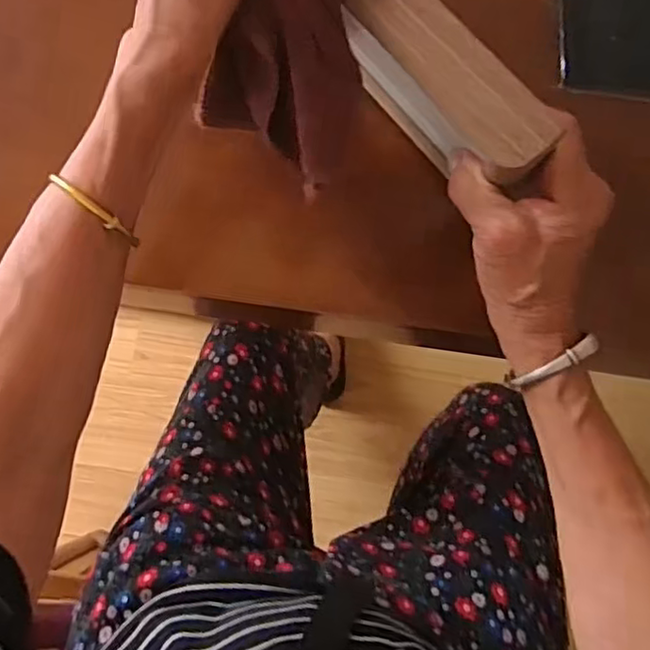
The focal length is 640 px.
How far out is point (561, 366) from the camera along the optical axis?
0.346m

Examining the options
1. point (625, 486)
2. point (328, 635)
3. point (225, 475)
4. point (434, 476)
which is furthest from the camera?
point (434, 476)

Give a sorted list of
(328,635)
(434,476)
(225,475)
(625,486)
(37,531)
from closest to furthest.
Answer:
(37,531)
(625,486)
(328,635)
(225,475)
(434,476)

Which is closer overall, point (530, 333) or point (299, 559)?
point (530, 333)

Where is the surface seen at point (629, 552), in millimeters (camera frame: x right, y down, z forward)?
(143, 105, 338)

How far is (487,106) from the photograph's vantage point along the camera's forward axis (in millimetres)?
280

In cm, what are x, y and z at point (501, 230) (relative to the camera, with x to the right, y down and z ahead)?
(8.7, -4.9, 32.5)

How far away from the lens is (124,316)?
1002mm

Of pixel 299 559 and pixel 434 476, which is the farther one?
pixel 434 476

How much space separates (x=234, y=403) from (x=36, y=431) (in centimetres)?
31.2

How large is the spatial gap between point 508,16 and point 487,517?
419 millimetres

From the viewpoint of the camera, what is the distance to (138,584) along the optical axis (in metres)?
0.488

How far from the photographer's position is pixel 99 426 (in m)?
1.015

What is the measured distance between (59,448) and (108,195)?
12.0 cm

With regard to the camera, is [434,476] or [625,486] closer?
[625,486]

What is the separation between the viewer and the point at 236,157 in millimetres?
515

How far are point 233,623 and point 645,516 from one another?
0.242m

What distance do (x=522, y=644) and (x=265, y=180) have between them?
402mm

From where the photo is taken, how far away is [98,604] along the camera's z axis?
0.494 meters

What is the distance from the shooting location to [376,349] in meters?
1.073

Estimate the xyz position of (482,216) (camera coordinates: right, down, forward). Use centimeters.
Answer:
(7.9, -5.7, 32.8)

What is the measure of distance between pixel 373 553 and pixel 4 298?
399 millimetres

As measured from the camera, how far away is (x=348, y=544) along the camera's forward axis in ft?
1.853
